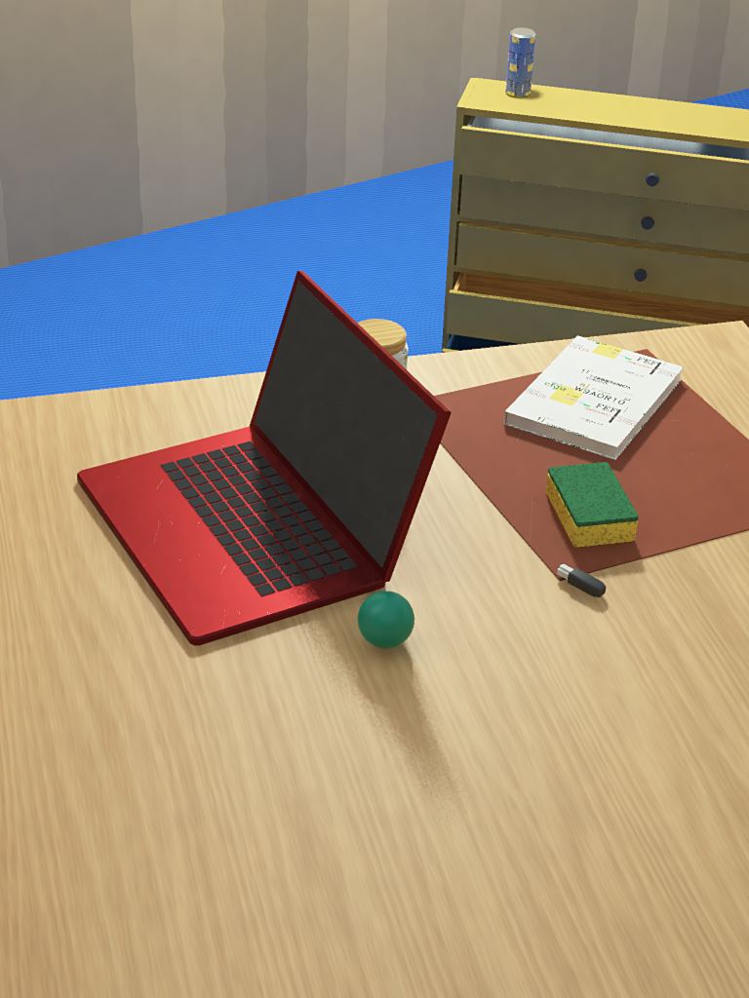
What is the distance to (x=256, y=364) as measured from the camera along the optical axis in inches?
153.90

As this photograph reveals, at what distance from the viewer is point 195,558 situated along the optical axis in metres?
1.82

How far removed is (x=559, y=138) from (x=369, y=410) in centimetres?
182.8

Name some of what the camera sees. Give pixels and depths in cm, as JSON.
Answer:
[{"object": "plug", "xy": [582, 581], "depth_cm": 180.9}, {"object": "ball", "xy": [385, 619], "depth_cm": 169.8}]

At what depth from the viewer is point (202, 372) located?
387.5cm

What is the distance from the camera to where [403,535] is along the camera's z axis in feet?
5.85

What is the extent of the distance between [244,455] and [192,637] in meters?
0.32

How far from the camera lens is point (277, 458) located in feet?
6.50

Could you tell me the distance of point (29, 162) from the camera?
413.4 cm

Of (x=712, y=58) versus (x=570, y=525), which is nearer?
(x=570, y=525)

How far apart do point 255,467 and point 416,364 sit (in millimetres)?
317

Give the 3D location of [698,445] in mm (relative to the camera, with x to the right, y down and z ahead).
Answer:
(381, -62, 2048)

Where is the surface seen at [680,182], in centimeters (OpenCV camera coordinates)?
(61.2, -63.4, 349.2)

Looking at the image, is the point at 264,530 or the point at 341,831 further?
the point at 264,530

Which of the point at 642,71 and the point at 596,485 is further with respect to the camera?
the point at 642,71

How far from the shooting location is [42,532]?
1.87 m

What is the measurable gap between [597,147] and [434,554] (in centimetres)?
183.6

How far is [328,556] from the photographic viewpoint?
1.83 metres
